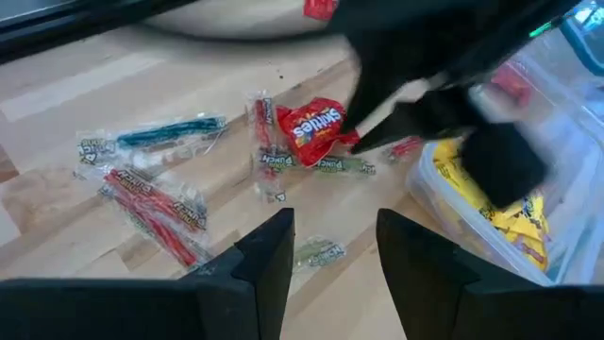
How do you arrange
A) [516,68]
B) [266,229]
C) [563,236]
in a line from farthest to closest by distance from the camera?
[516,68], [563,236], [266,229]

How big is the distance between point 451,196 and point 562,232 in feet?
0.600

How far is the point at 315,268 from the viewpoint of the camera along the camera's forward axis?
10.55 inches

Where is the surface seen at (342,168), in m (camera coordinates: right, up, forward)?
(0.038, 0.004, 0.310)

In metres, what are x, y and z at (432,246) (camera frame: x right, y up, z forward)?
(0.032, -0.018, 0.076)

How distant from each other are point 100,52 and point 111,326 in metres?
0.324

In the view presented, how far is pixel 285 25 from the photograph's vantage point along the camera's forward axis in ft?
1.171

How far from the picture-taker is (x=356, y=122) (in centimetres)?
24.7

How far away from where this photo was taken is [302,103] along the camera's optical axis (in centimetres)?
32.6

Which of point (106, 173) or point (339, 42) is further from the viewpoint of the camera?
point (339, 42)

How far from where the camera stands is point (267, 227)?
0.089 metres

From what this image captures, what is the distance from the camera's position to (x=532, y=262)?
1.033 ft

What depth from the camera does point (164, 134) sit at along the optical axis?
0.890 feet

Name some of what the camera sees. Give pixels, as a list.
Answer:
- yellow-filled container (491, 222)

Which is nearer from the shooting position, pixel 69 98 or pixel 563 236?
pixel 69 98

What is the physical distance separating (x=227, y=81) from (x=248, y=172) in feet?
0.328

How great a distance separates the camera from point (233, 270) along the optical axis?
6.5 cm

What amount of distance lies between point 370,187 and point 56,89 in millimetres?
298
